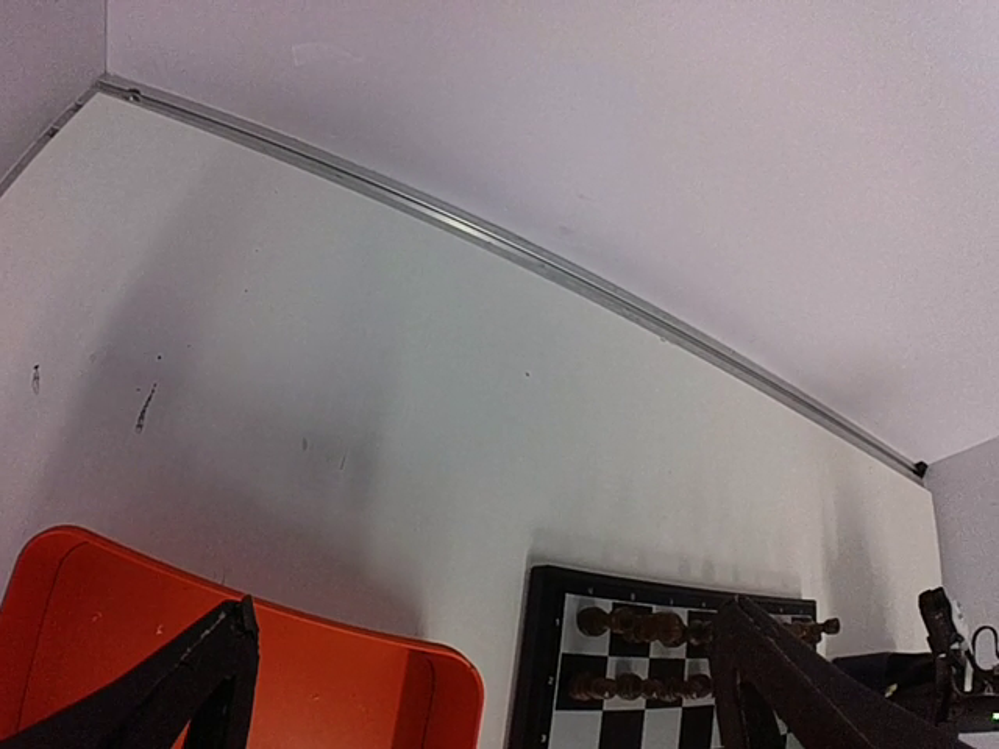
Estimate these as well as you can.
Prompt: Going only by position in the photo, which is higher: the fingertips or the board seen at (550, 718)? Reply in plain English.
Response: In the photo, the fingertips appear higher than the board seen at (550, 718).

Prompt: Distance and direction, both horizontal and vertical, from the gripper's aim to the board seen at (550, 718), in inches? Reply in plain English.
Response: 1.3 inches right and 6.8 inches down in the end effector's frame.

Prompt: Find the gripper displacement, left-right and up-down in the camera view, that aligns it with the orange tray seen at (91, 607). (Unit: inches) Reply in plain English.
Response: Approximately 6.7 inches left and 3.1 inches down.

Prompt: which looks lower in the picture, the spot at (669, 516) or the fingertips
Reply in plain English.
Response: The fingertips are lower in the picture.

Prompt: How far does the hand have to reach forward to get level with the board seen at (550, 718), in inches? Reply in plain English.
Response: Approx. 2.7 inches.

